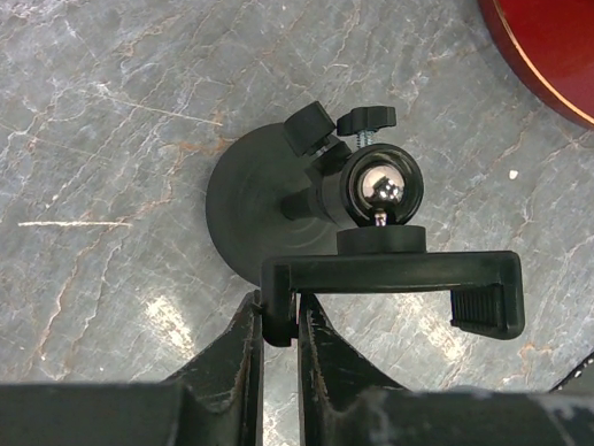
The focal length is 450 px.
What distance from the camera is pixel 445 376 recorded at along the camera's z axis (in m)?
0.33

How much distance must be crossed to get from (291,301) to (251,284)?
185 millimetres

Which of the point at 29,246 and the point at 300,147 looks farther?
the point at 29,246

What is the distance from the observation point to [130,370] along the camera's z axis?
11.45 inches

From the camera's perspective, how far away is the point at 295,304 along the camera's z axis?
0.410 ft

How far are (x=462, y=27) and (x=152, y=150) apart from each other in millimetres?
237

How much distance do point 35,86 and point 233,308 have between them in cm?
19.1

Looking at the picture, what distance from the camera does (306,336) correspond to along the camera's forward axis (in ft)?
0.34

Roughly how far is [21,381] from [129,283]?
0.09m

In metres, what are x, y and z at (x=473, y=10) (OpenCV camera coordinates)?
(0.128, -0.154, 0.334)

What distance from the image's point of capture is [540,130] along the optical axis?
0.34 m

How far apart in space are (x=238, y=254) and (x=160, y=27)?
158 millimetres

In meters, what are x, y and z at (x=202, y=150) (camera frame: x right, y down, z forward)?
(-0.063, -0.048, 0.301)

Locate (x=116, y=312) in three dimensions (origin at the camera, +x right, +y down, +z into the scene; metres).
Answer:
(-0.118, 0.059, 0.290)

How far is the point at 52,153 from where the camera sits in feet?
0.94

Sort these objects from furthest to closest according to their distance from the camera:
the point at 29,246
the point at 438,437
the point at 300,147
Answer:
the point at 29,246 > the point at 300,147 > the point at 438,437

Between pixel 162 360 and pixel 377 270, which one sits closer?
pixel 377 270

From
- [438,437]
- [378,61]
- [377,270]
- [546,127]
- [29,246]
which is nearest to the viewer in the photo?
[438,437]

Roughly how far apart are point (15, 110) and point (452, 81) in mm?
296

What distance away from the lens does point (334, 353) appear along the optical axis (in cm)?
9.1

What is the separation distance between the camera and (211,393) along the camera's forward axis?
0.07m

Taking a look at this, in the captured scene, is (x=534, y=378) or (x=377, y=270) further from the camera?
(x=534, y=378)

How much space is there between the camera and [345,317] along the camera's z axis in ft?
1.03
